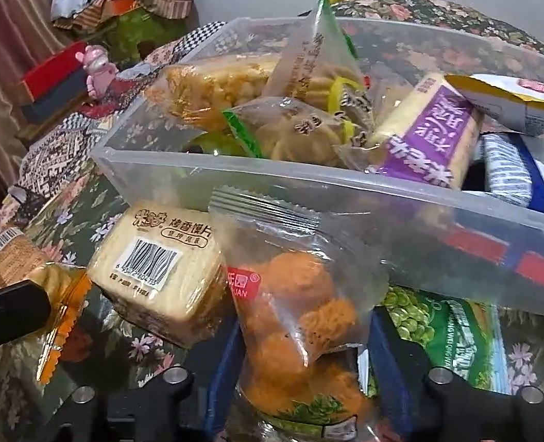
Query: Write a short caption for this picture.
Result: A gripper reaches for a clear packet of orange-brown snacks in front of a plastic bin of wrapped treats.
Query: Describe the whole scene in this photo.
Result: A clear plastic bin full of wrapped snacks sits on a dark floral cloth. In front of it, dark gripper fingers are around a clear packet of orange-brown snacks, with a pale barcoded pack on the left and a green packet on the right. A small pink toy figure and other fabrics can be seen in the background.
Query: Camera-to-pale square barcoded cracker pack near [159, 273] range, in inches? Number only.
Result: 5.2
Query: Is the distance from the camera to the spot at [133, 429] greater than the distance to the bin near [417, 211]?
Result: No
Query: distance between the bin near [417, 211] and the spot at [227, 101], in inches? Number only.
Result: 3.8
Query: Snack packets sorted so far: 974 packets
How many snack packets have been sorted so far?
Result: 974 packets
